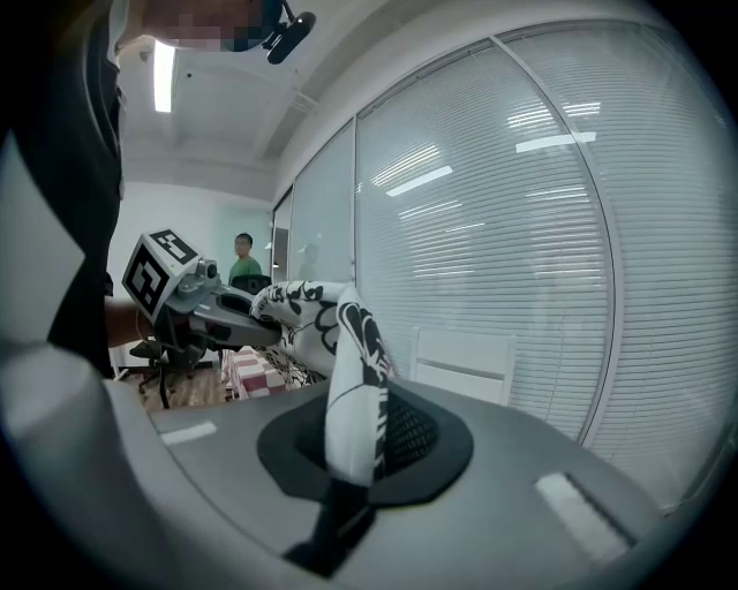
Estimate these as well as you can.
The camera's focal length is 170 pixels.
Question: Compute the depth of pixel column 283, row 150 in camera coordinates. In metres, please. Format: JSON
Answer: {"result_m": 2.331}

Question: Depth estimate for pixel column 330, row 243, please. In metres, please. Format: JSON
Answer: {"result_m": 1.166}

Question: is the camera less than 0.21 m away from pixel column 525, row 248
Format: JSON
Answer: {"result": false}

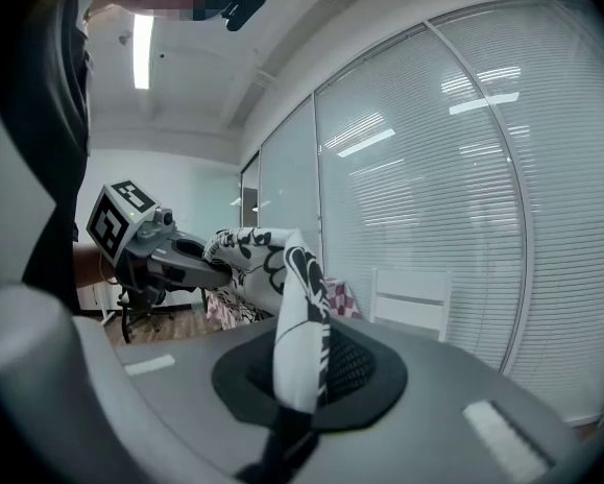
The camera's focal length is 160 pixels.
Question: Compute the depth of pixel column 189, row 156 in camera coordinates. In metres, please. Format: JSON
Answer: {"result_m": 2.264}

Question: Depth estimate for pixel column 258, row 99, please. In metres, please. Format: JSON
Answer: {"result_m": 2.175}

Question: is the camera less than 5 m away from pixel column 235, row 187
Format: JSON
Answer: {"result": true}

